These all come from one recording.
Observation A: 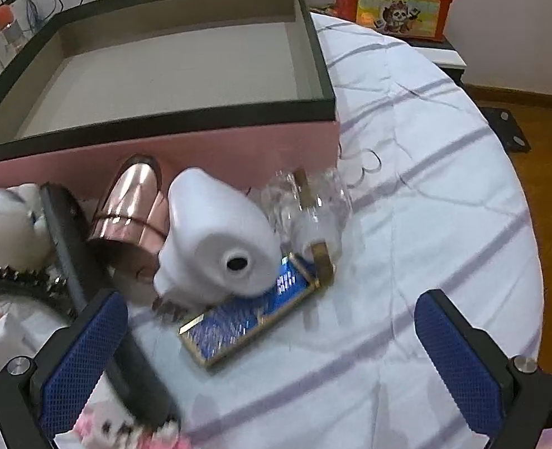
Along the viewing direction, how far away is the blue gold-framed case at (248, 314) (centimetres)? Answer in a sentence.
The camera is 15.2 centimeters from the blue gold-framed case at (248, 314).

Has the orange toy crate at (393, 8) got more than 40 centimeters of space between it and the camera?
yes

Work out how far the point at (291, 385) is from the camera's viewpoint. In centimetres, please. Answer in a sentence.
I'd estimate 14.5 centimeters.

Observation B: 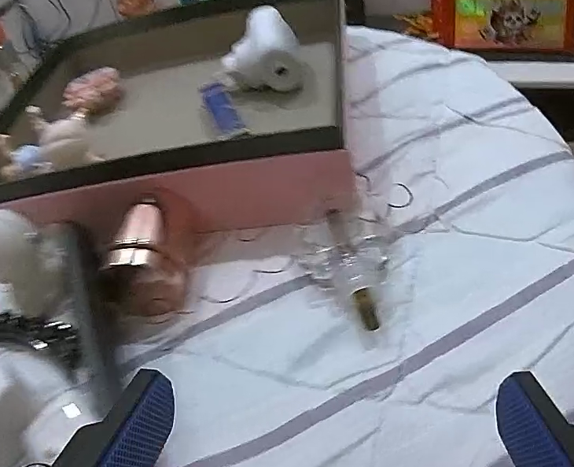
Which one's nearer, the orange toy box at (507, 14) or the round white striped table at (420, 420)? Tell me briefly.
The round white striped table.

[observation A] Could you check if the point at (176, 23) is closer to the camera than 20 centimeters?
no

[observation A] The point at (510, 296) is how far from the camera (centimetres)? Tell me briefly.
Around 15.6 centimeters.

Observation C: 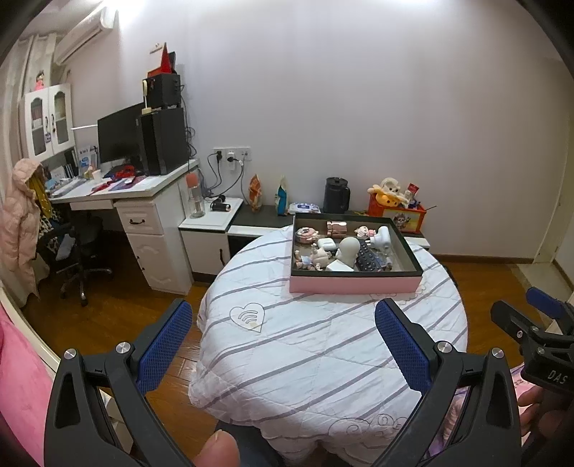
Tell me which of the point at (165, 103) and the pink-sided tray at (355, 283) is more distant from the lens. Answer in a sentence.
The point at (165, 103) is more distant.

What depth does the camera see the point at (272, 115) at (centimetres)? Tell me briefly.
118.1 centimeters from the camera.

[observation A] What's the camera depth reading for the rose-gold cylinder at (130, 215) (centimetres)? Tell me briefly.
Somewhere near 15.8 centimeters.

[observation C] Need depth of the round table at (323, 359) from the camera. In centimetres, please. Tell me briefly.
Close to 31.1 centimeters.

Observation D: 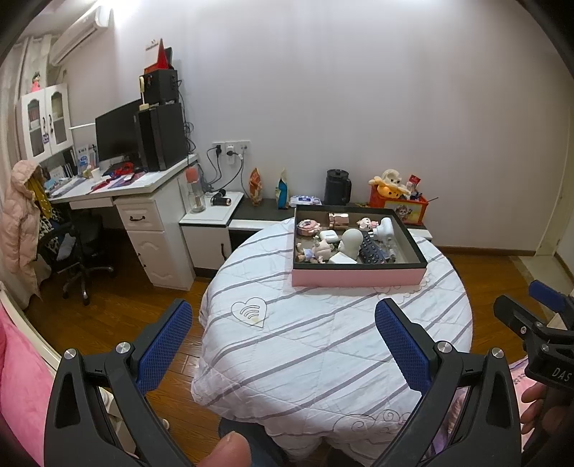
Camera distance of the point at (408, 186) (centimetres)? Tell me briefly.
Depth: 123.9 centimeters.

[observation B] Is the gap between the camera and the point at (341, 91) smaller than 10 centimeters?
no

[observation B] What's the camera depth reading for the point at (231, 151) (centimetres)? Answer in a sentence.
The point at (231, 151) sits about 24.2 centimeters away.

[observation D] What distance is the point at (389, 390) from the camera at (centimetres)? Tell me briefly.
Approximately 23.9 centimeters.

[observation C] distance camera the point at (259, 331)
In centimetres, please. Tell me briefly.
35.5 centimeters, roughly.

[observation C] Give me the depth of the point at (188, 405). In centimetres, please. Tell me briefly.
Maybe 74.8 centimeters.

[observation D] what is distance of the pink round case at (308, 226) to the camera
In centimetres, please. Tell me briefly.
Roughly 55.5 centimeters from the viewpoint.

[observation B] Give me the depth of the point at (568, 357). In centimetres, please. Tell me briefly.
Depth: 18.3 centimeters.

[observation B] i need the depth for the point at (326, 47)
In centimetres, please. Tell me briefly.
40.5 centimeters or so.

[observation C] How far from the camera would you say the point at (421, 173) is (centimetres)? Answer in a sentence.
It's about 123.8 centimeters away.

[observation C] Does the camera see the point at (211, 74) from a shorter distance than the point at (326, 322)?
no

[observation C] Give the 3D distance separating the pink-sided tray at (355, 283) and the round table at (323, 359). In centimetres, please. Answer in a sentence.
They're about 16.7 centimeters apart.

